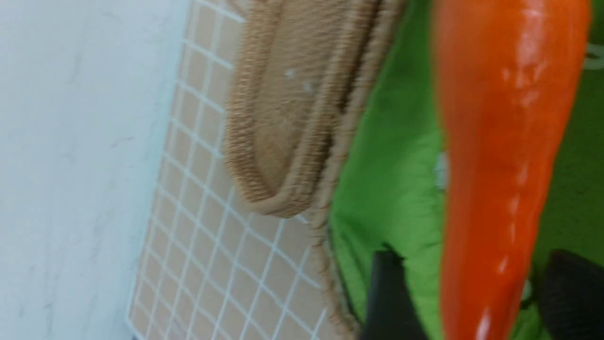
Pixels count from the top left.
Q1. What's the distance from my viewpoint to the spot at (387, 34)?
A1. From where the picture was taken, the spot at (387, 34) is about 19 centimetres away.

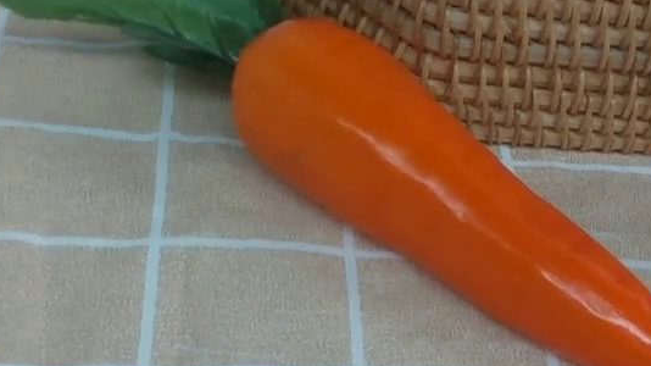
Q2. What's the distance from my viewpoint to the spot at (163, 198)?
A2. From where the picture was taken, the spot at (163, 198) is about 29 centimetres away.

